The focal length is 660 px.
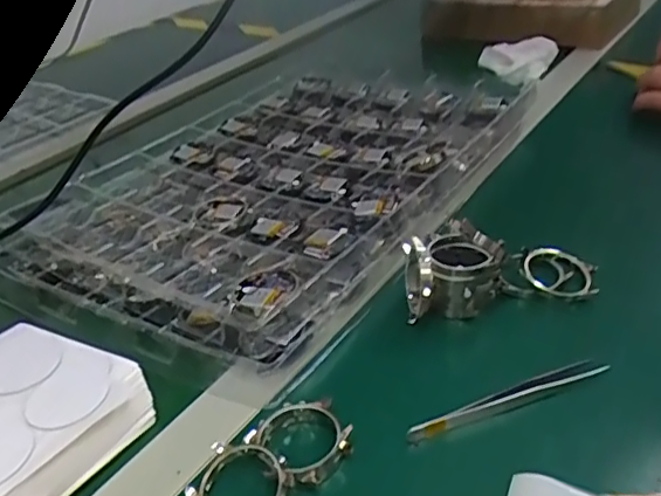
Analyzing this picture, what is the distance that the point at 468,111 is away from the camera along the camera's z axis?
644 mm

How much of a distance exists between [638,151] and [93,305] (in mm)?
506

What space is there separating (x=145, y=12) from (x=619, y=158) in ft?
2.831

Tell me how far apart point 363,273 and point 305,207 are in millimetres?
96

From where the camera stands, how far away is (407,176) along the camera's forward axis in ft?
1.793

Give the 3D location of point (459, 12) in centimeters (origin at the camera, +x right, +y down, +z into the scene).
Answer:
(16.5, -30.3, 83.5)

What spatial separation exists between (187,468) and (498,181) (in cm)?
51.9

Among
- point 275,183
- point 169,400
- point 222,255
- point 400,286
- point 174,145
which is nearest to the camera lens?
point 169,400

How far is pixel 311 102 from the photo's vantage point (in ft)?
2.397

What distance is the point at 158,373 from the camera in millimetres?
428

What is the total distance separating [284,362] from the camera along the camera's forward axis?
41.2cm

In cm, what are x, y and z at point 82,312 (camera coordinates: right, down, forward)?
(-17.4, 4.6, 47.4)

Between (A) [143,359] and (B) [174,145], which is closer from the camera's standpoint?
(A) [143,359]

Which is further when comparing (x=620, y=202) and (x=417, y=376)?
(x=620, y=202)

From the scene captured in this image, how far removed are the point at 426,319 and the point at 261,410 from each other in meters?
0.127

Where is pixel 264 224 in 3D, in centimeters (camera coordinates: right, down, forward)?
(-5.2, -1.9, 52.7)

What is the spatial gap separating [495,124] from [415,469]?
1.174 ft

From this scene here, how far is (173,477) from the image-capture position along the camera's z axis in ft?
1.184

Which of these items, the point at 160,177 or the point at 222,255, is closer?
the point at 222,255

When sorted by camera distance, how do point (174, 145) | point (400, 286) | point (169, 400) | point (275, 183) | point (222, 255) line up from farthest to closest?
point (174, 145), point (275, 183), point (222, 255), point (400, 286), point (169, 400)

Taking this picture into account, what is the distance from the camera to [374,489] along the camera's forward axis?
35.2 centimetres

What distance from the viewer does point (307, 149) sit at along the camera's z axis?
2.104ft

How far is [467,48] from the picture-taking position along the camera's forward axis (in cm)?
84.4
